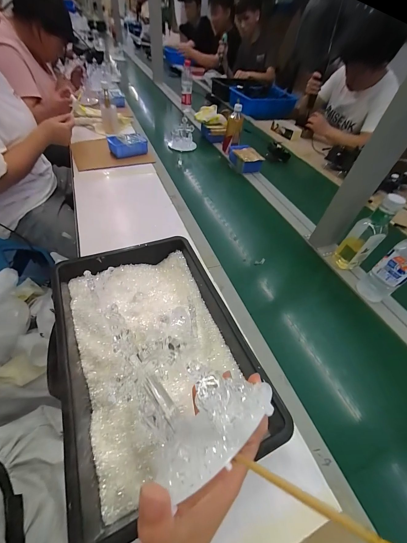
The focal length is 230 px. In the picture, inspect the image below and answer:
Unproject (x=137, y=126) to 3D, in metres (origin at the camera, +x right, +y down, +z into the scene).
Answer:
(-0.358, -0.774, 1.233)

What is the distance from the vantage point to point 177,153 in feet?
3.579

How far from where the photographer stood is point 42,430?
384 millimetres

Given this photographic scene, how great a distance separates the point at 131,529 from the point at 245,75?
238.1 cm

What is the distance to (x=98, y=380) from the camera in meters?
0.373

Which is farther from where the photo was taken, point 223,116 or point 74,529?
point 223,116

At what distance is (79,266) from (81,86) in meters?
1.425

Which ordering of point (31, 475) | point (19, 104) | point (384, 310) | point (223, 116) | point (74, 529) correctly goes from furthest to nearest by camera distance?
point (223, 116), point (19, 104), point (384, 310), point (31, 475), point (74, 529)

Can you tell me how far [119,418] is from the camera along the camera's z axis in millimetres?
325

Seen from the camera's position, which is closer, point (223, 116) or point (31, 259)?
point (223, 116)

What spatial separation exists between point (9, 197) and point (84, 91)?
3.094 ft

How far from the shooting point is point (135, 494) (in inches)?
11.11

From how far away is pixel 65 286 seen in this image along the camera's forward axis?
44.9 cm

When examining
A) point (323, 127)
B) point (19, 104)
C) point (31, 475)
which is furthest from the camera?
point (323, 127)

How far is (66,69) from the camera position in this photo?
69.87 inches

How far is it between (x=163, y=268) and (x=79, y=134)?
1.064 meters

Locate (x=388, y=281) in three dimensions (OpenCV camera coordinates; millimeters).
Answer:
(420, 24, 518)

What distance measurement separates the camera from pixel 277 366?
442 millimetres

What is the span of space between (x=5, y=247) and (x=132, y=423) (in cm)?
111.9

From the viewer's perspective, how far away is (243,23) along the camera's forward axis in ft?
5.796

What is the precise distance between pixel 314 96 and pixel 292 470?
5.130ft

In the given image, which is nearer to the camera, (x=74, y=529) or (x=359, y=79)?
(x=74, y=529)

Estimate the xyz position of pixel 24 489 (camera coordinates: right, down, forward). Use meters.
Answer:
(-0.257, 0.313, 0.313)
